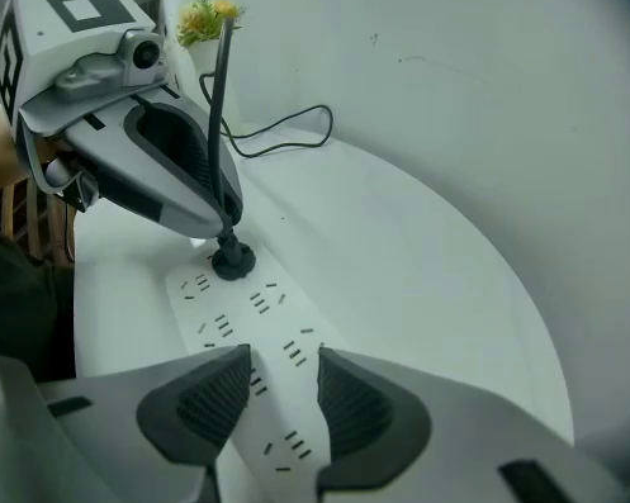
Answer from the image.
dist the white power strip located at 254,338 to the spot at pixel 284,217?
A. 0.150 metres
B. 0.330 metres
C. 1.594 metres
D. 0.726 metres
Answer: A
From the camera, how far is the white power strip located at 254,338?
A. 0.024 metres
B. 0.053 metres
C. 0.011 metres
D. 0.116 metres
Answer: D
For this image, is the spot at pixel 223,404 less than 0.13 metres away from the camera?
A. No
B. Yes
Answer: B
Distance from camera to the spot at pixel 284,217: does it exceed 0.12 metres?
A. No
B. Yes
Answer: B
Say the depth of the spot at pixel 406,361.
A. 0.271 metres
B. 0.133 metres
Answer: B
I want to know how far the spot at pixel 427,362 is from the camera.
A. 0.063 metres
B. 0.134 metres
Answer: B
Check: the spot at pixel 391,162 nearer than 0.1 metres to camera?
A. Yes
B. No
Answer: B
Tell me the distance from the viewpoint to the spot at pixel 175,172.
A. 0.179 metres
B. 0.040 metres
C. 0.019 metres
D. 0.084 metres
Answer: D
